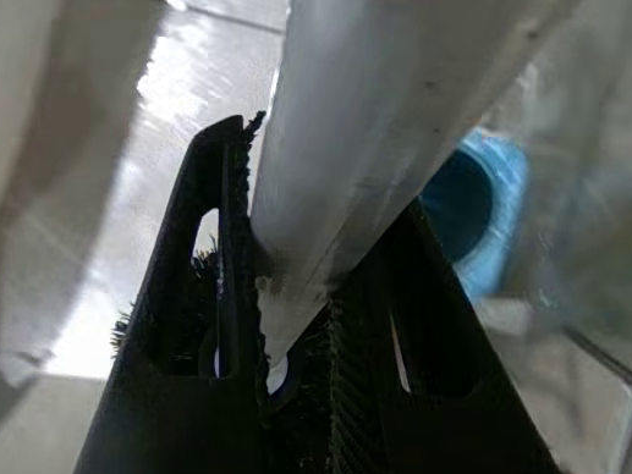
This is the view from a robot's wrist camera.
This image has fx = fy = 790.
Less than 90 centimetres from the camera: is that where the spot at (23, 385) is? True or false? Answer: true
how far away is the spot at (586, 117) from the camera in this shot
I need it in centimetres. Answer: about 65.1 centimetres
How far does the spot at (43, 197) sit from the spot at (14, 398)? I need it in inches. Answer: about 6.9 inches
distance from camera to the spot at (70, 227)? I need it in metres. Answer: about 0.640 metres
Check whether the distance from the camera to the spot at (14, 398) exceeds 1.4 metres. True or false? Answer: false
